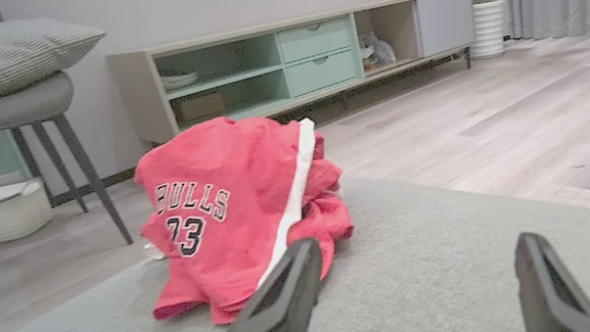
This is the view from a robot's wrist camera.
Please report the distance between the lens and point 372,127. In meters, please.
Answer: Close to 2.202 meters.
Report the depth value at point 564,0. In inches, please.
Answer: Approximately 131.9 inches.
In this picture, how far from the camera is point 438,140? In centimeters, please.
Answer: 181.5 centimeters from the camera.
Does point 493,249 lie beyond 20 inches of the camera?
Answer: nope
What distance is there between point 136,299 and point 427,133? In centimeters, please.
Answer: roughly 164.2 centimeters
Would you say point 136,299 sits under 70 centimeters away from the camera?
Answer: yep
